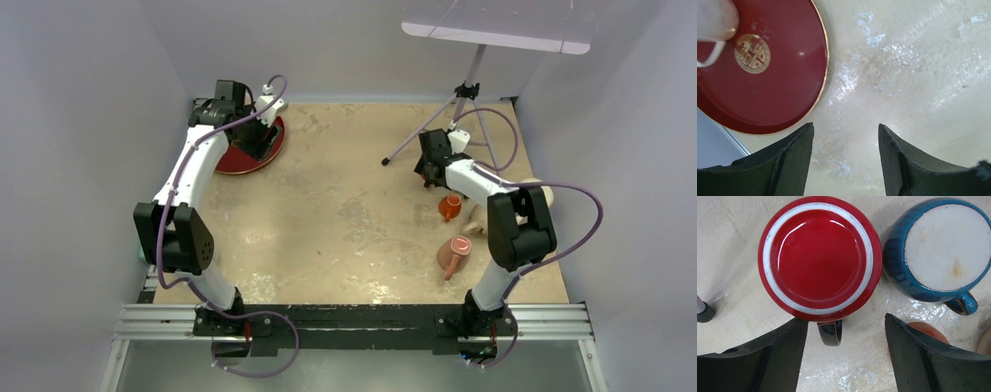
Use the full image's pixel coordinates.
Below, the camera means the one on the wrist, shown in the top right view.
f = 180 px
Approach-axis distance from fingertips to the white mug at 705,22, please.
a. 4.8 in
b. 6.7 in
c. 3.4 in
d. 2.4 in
b. 6.7 in
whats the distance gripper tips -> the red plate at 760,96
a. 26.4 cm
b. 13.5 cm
a. 26.4 cm
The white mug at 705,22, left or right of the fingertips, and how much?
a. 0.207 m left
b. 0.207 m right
a. 0.207 m left
